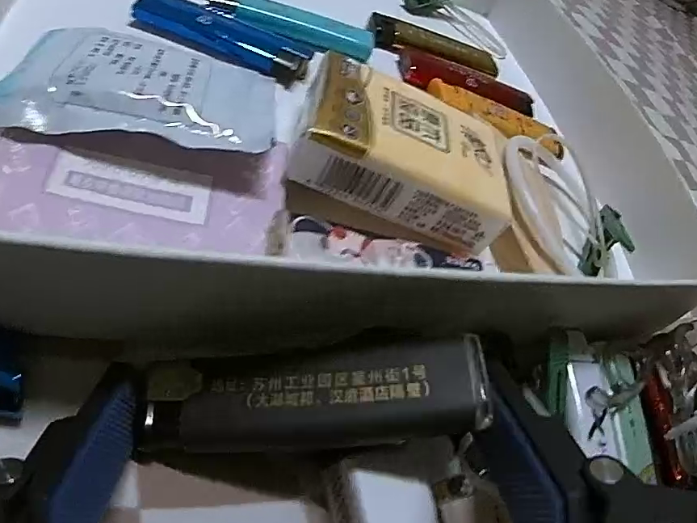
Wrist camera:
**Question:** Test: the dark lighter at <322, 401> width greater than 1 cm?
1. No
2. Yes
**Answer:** 2

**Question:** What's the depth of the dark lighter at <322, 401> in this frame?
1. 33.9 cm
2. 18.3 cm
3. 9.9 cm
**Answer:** 3

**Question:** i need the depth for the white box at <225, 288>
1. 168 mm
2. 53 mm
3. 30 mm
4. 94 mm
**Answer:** 4

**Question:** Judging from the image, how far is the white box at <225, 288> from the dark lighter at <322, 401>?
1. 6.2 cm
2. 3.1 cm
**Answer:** 2

